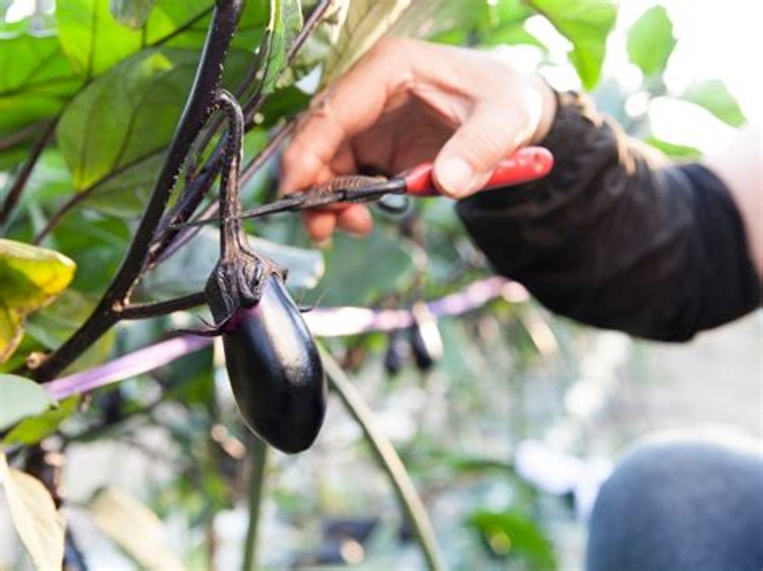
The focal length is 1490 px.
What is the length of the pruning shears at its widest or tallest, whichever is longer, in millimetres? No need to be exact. 188
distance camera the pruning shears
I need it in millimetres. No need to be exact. 703
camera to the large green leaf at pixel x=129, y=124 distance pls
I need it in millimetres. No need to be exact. 746
